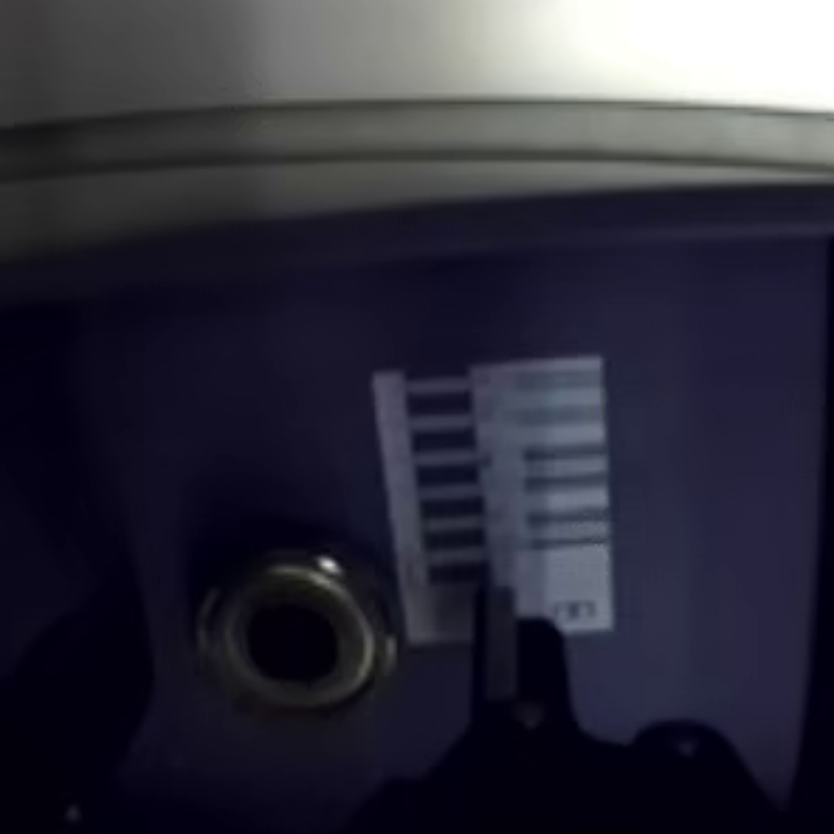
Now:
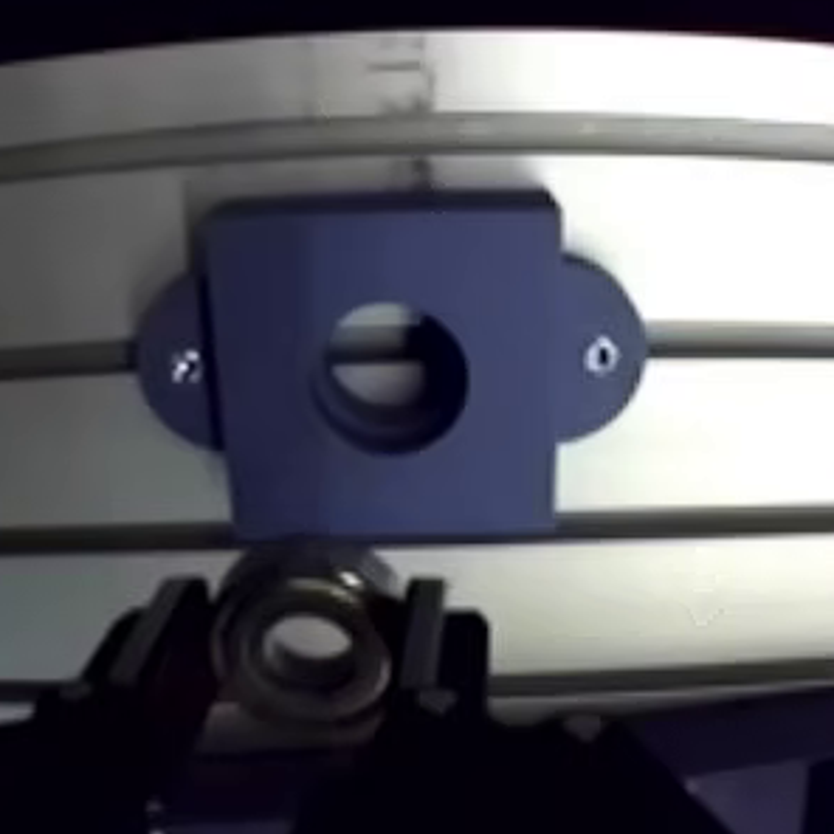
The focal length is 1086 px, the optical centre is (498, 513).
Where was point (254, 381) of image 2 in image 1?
out of view
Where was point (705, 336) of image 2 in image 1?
out of view
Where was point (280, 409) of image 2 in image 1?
out of view
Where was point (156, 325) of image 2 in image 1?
out of view
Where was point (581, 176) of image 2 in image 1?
out of view
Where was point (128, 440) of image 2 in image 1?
out of view
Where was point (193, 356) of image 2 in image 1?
out of view
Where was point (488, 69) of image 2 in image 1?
out of view
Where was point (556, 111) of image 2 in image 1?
out of view
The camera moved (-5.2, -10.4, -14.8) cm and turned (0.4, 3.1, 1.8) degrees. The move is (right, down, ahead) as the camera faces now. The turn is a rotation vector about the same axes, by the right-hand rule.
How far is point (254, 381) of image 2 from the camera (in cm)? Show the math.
Match in image 1: out of view, so can't triangulate
Estimated depth ≈ 23.0 cm
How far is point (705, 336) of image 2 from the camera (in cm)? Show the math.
Match in image 1: out of view, so can't triangulate
Estimated depth ≈ 26.2 cm
